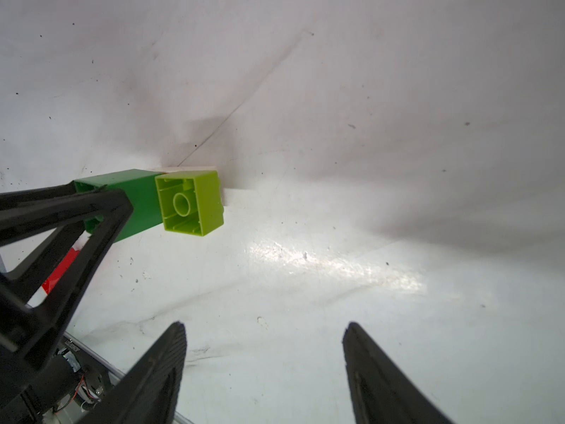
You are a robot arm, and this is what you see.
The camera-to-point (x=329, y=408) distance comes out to 18.2 cm.
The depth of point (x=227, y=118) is 14.7 cm.
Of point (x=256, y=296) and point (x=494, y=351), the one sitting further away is point (x=256, y=296).
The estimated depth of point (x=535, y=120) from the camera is 9.6 cm.
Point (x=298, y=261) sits 15.6 cm from the camera.
